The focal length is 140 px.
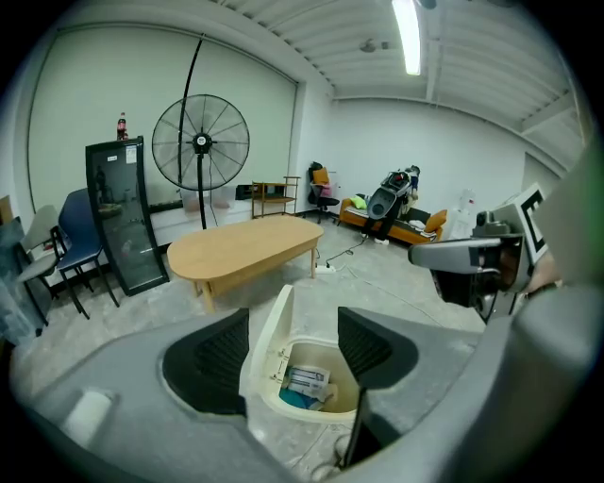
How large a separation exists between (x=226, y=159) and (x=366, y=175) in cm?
256.6

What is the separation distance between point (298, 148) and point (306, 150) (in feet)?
0.701

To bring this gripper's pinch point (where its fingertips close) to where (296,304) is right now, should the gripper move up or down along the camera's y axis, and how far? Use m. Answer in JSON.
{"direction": "down", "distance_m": 0.391}

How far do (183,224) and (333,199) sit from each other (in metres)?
2.497

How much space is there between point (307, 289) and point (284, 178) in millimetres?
2055

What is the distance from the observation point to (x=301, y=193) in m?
2.716

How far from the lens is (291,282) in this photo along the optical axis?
1.146m

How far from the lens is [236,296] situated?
0.933m

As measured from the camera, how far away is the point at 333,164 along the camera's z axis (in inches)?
112.47

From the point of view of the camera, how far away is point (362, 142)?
238.5 centimetres

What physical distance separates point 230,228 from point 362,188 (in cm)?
270.5

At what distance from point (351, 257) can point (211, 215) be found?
1671mm

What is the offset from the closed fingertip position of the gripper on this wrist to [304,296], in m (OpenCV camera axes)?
(0.044, 0.364, 0.907)

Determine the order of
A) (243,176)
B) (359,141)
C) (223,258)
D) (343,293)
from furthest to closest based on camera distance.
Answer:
(359,141) → (243,176) → (343,293) → (223,258)

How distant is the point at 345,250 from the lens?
1.778 m

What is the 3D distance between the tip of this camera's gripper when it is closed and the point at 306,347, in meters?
0.379

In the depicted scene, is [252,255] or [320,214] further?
[320,214]

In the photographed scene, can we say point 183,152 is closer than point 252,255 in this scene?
No

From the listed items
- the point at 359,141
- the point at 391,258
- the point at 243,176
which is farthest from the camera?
the point at 359,141

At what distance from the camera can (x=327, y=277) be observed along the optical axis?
1244mm

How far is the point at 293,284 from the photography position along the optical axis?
1123 millimetres

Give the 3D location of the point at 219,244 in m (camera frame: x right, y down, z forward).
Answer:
(-0.398, 0.022, 0.679)

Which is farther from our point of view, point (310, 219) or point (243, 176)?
point (310, 219)

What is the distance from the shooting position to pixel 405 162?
2071mm

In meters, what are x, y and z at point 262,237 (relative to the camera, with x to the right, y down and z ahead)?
(-0.201, -0.019, 0.817)

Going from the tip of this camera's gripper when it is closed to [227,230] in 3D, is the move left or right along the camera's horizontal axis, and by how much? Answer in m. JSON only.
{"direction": "left", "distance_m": 0.448}

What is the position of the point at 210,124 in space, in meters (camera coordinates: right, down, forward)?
(-0.679, -0.912, 0.837)
